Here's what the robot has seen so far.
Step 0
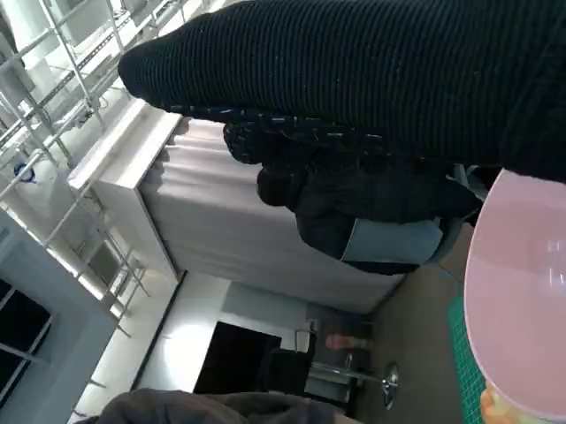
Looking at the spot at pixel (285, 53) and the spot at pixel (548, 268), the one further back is the spot at pixel (548, 268).
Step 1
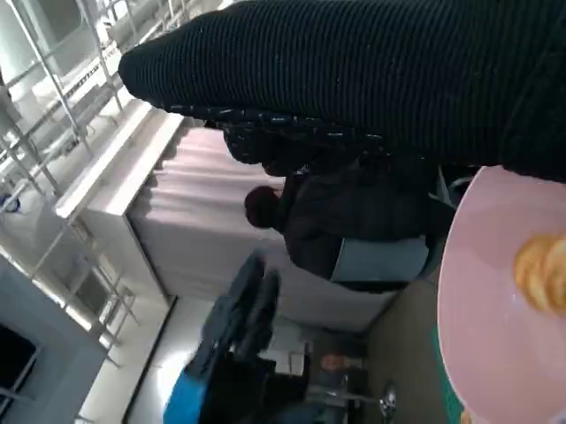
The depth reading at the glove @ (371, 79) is 6.7 cm.
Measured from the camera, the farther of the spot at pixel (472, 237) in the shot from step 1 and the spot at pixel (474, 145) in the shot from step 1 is the spot at pixel (472, 237) in the shot from step 1.
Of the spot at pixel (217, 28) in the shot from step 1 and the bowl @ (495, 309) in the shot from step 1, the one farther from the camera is the bowl @ (495, 309) in the shot from step 1.
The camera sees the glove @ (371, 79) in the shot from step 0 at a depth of 6.1 cm.
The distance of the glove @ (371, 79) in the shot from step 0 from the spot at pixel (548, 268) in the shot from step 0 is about 29.9 cm.
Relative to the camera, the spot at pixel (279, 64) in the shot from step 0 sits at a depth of 6.6 cm.
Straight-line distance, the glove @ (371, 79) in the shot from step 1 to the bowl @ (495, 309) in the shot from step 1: 26.6 cm.
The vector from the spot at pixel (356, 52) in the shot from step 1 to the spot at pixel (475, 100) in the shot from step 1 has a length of 2.3 cm.
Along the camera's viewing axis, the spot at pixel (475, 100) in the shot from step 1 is 6.1 cm out.
